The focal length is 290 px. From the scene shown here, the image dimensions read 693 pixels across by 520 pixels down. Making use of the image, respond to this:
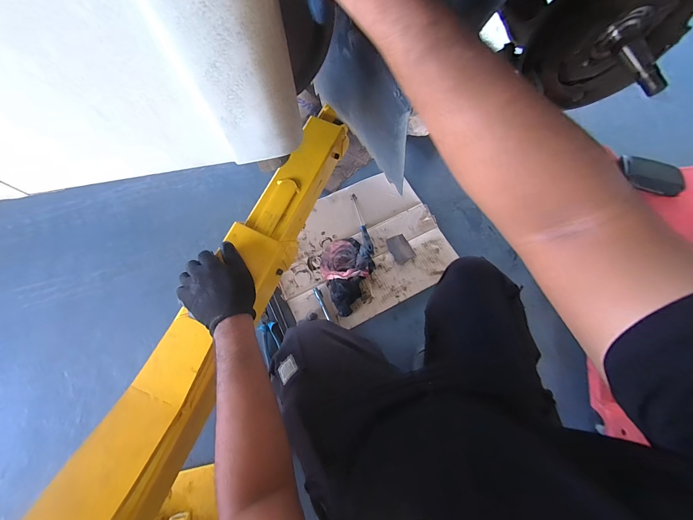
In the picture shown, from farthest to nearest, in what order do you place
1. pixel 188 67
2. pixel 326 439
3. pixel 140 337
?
pixel 140 337 > pixel 326 439 > pixel 188 67

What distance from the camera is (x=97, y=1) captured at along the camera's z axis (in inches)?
7.40

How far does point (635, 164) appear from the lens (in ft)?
3.486

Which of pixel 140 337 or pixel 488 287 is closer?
pixel 488 287

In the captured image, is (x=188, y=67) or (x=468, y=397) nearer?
(x=188, y=67)

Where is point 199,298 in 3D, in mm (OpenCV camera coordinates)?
(-222, 58, 441)

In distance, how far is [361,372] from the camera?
59.4cm

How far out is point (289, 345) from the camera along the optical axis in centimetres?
63.3

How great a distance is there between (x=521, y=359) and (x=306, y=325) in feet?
1.444

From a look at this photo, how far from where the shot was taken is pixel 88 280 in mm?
911

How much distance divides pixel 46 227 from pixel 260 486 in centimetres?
115.0

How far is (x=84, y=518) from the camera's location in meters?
0.332

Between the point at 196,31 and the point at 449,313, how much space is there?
1.910ft

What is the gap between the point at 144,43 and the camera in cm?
21.7

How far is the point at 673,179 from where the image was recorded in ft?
3.488

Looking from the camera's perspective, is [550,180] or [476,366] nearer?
[550,180]

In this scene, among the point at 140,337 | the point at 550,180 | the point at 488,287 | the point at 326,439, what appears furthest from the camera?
the point at 140,337

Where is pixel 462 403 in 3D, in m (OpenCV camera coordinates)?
(0.227, 0.282, 0.572)

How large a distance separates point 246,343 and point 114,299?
744 mm

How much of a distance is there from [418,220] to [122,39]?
90.6 cm

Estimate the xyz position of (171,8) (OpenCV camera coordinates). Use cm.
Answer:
(-12.0, -17.2, 20.0)

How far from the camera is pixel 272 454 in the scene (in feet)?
1.198
